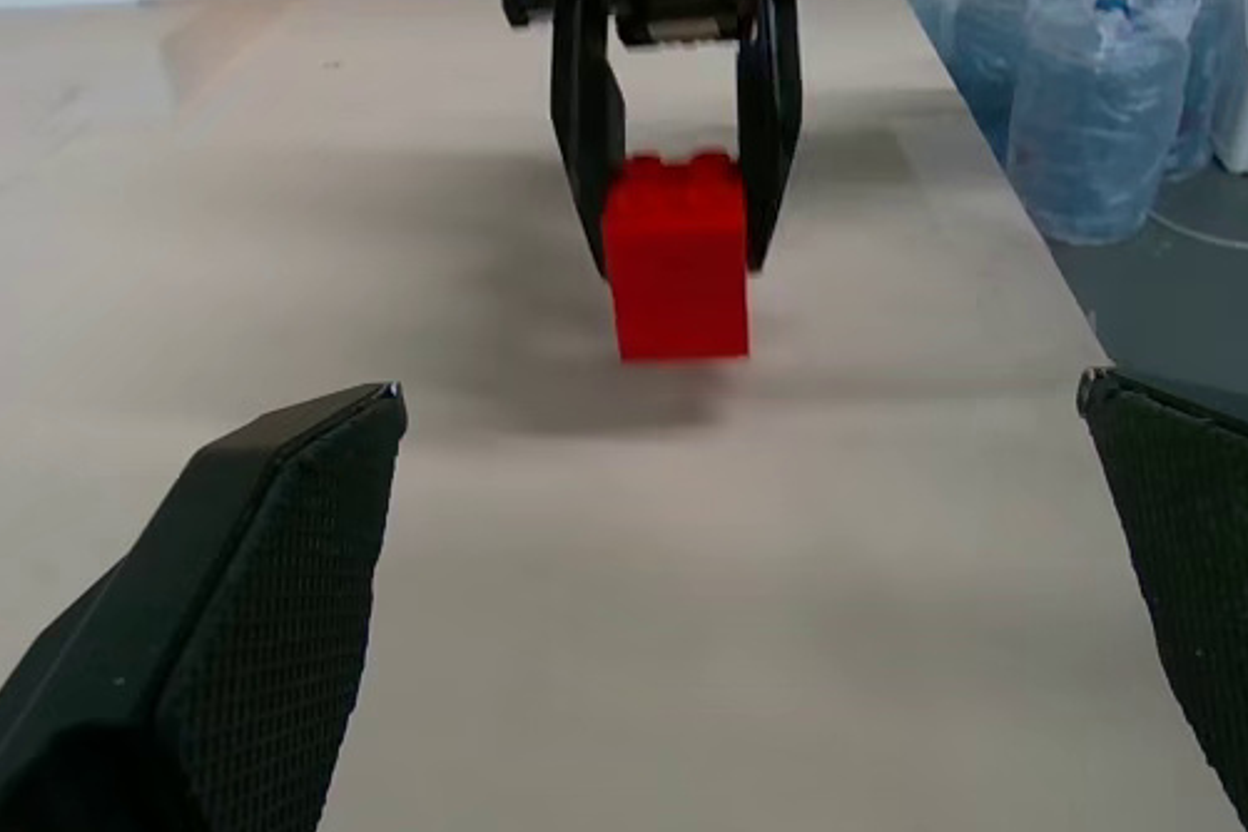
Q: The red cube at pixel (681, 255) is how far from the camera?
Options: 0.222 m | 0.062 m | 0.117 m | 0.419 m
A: 0.222 m
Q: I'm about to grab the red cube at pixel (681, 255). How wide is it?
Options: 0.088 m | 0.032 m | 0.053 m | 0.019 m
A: 0.032 m
